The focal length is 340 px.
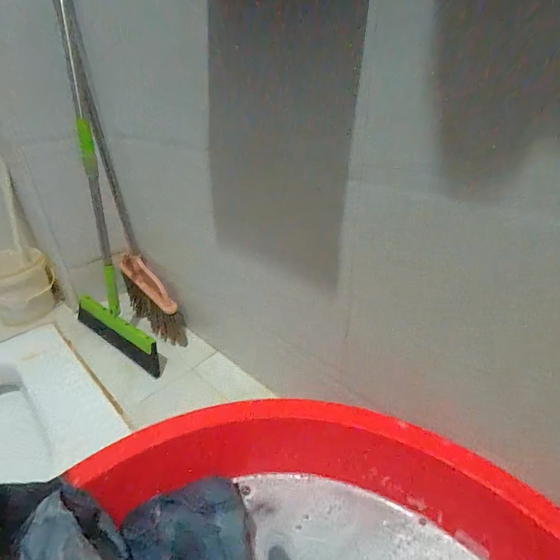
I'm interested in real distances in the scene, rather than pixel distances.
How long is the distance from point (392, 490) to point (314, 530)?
0.343 feet

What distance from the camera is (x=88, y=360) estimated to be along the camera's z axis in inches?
29.46

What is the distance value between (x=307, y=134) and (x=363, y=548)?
1.502 feet

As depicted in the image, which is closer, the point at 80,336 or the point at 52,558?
the point at 52,558

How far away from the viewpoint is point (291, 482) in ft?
1.430

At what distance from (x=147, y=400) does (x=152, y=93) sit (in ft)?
1.802

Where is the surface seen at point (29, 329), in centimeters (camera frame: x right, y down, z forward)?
(-63.3, 12.3, 84.3)

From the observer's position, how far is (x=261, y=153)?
18.88 inches

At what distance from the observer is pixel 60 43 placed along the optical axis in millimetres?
605

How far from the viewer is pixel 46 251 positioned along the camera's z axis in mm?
852

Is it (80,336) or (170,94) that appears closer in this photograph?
(170,94)

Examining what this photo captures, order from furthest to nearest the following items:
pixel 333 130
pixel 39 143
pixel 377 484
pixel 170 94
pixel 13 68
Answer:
1. pixel 39 143
2. pixel 13 68
3. pixel 170 94
4. pixel 377 484
5. pixel 333 130

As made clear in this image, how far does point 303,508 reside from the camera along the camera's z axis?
0.413 meters

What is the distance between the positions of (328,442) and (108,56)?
70.9 centimetres

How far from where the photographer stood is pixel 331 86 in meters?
0.246

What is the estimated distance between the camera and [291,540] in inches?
15.28

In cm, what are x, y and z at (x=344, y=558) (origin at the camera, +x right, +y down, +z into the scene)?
(6.8, 29.9, 37.4)

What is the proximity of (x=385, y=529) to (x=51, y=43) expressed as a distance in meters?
0.918

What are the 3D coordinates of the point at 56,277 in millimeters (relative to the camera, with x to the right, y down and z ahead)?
(-590, -8, 881)

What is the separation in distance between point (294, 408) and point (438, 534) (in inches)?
7.95

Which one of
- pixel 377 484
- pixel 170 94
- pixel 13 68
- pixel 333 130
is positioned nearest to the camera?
pixel 333 130

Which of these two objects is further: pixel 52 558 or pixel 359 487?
pixel 359 487

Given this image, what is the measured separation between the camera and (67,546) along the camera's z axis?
25.3 centimetres
